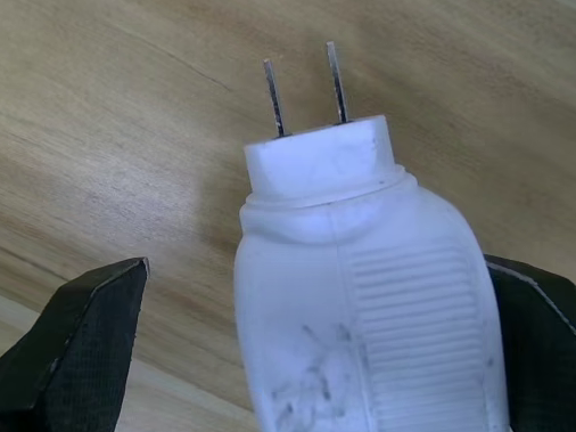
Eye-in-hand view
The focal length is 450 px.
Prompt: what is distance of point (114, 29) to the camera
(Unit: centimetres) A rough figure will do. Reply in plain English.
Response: From where the picture was taken, point (114, 29) is about 11 centimetres away.

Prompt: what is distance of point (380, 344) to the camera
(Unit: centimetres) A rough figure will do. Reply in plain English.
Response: From where the picture was taken, point (380, 344) is about 7 centimetres away.

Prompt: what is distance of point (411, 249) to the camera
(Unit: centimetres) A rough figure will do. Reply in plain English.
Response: From where the picture was taken, point (411, 249) is about 8 centimetres away.

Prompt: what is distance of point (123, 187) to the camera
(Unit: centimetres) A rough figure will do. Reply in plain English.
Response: From where the picture was taken, point (123, 187) is about 12 centimetres away.

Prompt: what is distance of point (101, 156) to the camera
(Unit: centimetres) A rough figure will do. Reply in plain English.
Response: From where the picture was taken, point (101, 156) is about 12 centimetres away.

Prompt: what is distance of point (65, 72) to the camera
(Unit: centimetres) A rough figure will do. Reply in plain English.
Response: From where the picture was taken, point (65, 72) is about 11 centimetres away.

